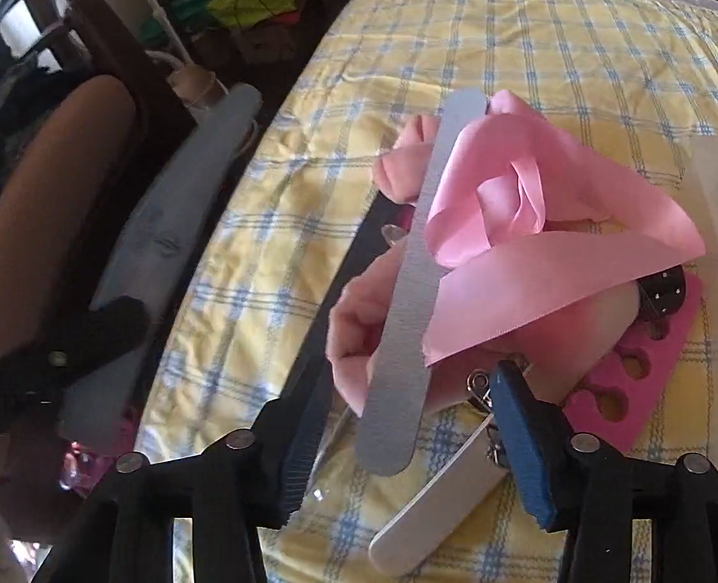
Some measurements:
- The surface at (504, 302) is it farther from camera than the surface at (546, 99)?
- no
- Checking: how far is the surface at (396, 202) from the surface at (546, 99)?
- 0.123 metres
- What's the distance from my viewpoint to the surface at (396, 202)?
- 0.175 metres
